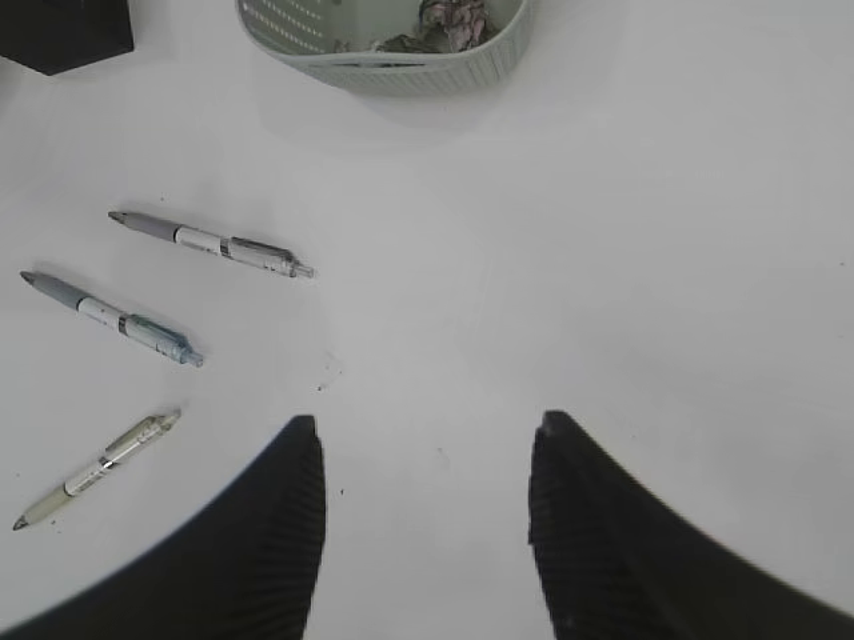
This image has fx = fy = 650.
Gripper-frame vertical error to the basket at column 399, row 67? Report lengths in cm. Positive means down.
-4.2
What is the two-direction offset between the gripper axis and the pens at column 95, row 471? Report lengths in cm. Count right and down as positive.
-21.6, 21.8
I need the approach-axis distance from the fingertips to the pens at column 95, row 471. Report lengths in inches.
10.3
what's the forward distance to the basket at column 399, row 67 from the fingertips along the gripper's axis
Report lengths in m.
0.238
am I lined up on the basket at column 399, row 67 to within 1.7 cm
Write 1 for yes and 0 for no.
0
